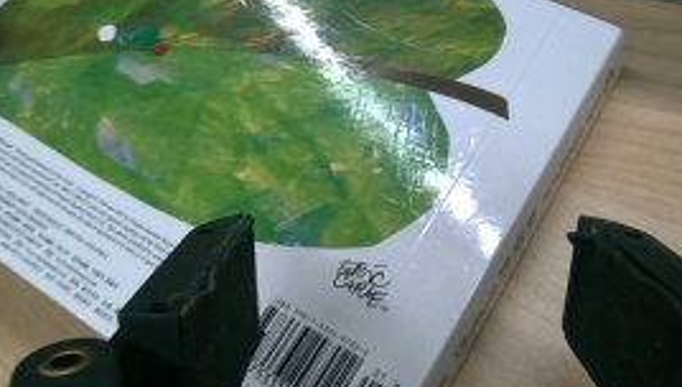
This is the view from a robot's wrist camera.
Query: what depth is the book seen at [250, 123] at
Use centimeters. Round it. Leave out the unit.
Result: 13
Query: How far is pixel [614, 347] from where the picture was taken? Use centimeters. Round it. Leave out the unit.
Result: 8
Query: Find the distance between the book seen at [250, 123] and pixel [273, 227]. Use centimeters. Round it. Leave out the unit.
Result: 3
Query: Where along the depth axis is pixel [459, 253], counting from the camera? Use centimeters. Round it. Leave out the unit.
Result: 10
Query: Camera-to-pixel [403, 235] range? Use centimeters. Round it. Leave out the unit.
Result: 11
